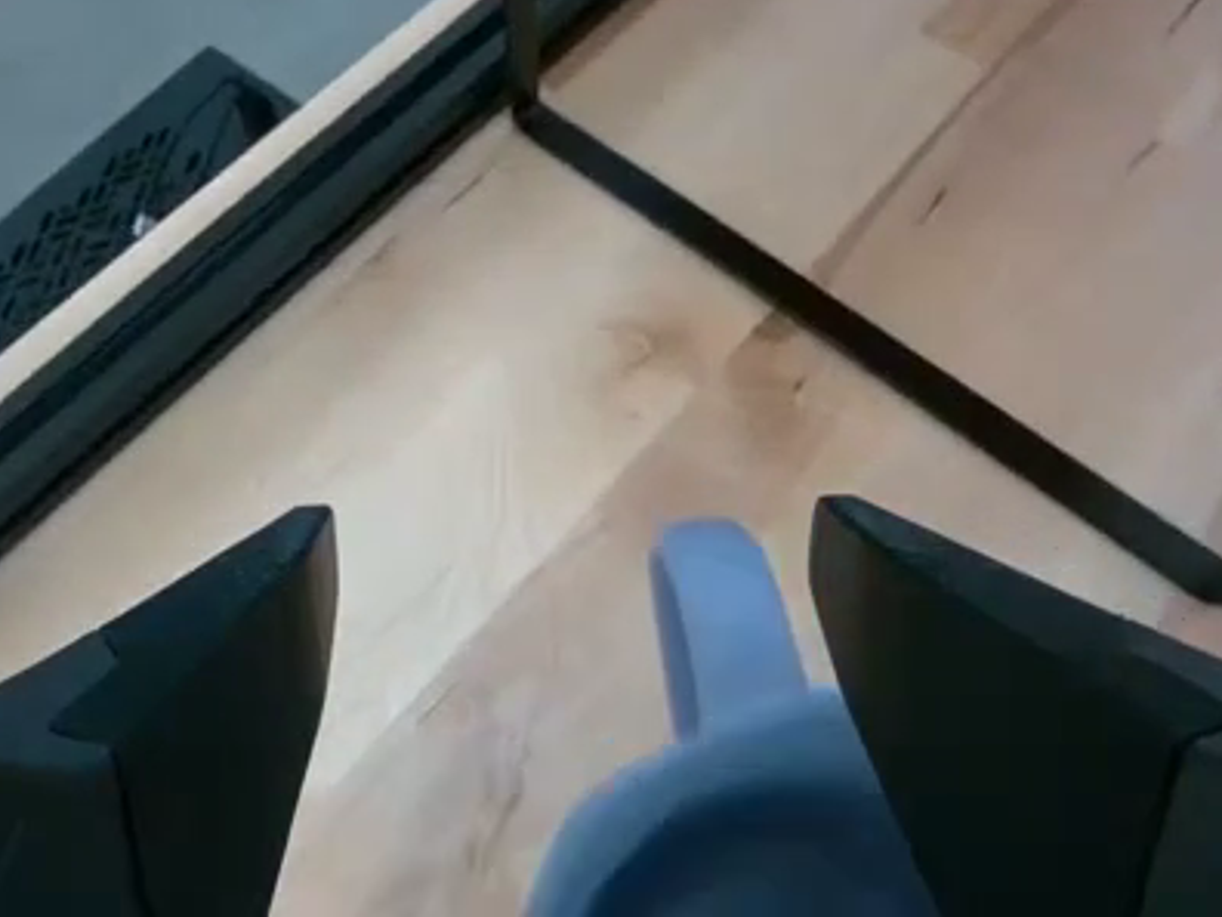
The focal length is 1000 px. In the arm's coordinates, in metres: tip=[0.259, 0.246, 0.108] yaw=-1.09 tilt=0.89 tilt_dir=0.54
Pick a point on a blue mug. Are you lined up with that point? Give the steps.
Blue mug: at (714, 779)
Going straight down, the gripper lands at: (566, 745)
Gap right in the picture ~ 0.016 m
Gap up in the picture ~ -0.022 m
Picture right, in the arm's axes = (cos(yaw), sin(yaw)) = (cos(-1.09), sin(-1.09)) = (0.462, -0.887)
Picture up, in the arm's axes = (-sin(yaw), cos(yaw)) = (0.887, 0.462)
Move = gap right * picture right + gap up * picture up = 0.016 * (0.462, -0.887) + (-0.022) * (0.887, 0.462) = (-0.012, -0.024) m
New position = tip + move = (0.259, 0.246) + (-0.012, -0.024) = (0.247, 0.222) m
Length of the move = sqrt((-0.012)**2 + (-0.024)**2) = 0.027 m
Lined up (within 0.02 m)? 0.027 >= 0.02, so no
